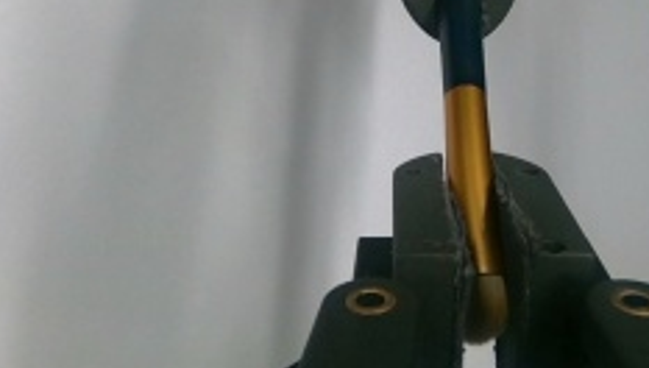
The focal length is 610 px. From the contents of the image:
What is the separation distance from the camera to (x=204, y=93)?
222 mm

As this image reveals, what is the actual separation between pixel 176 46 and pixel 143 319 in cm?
9.6

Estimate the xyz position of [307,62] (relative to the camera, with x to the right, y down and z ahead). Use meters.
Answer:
(-0.005, -0.044, 0.223)

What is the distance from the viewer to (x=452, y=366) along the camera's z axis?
78mm

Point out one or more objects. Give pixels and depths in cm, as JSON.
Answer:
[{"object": "pen", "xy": [466, 118], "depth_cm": 9.7}]

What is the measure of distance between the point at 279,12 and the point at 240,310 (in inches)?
4.29

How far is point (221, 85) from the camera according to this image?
222mm

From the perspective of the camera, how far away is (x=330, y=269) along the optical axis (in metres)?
0.203

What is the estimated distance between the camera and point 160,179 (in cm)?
21.4

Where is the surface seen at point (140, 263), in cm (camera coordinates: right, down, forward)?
(-5.8, 2.5, 20.6)

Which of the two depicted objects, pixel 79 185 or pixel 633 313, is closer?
pixel 633 313

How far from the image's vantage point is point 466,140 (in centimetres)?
9.7

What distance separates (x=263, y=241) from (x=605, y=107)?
13.3 cm

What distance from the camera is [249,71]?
22.3 centimetres

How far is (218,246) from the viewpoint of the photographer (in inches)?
8.13

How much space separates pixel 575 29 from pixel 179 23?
149 mm

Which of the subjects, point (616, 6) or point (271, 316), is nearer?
point (271, 316)

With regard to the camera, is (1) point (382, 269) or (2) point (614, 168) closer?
(1) point (382, 269)
